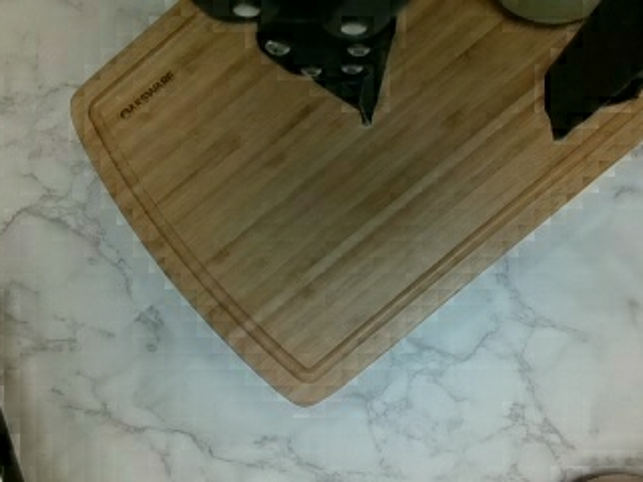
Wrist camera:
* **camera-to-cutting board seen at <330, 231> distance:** 437 mm.
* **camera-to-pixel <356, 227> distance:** 436 mm.
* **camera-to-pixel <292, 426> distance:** 443 mm.
